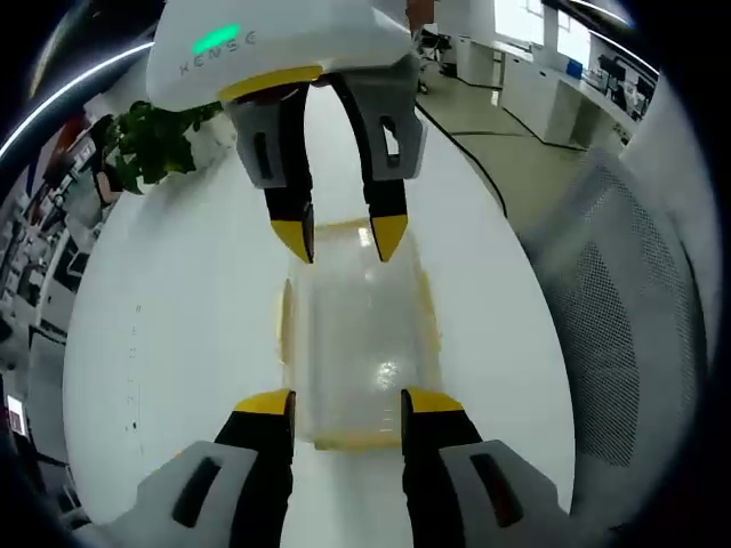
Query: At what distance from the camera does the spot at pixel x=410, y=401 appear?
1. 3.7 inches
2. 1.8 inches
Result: 1
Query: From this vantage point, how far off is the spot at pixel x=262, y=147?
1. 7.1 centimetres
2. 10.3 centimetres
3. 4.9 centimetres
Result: 2
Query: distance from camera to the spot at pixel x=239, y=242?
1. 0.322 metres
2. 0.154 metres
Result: 1
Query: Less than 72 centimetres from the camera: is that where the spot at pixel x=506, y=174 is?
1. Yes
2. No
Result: 2
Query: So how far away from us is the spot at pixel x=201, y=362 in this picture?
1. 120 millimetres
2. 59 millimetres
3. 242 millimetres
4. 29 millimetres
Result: 3
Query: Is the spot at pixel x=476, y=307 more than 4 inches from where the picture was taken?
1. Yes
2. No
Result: 1
